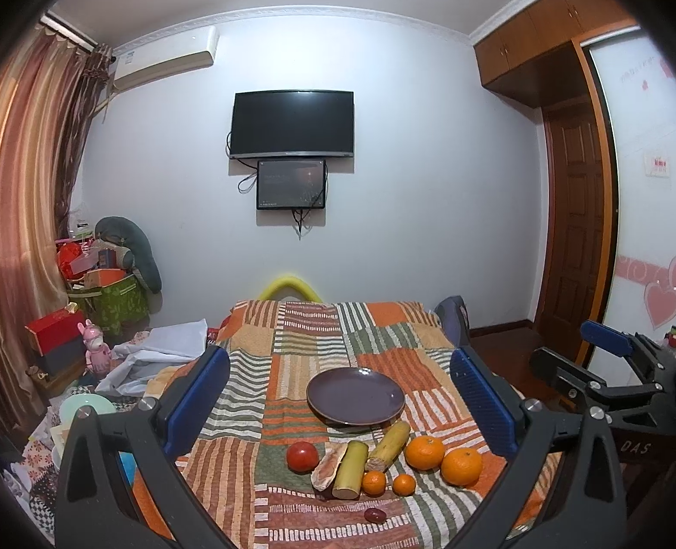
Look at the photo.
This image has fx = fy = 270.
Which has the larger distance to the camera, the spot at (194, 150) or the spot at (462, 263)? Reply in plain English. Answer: The spot at (462, 263) lies farther out.
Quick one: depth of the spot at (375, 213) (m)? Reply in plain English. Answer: Roughly 1.60 m.
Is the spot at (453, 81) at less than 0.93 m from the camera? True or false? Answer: false
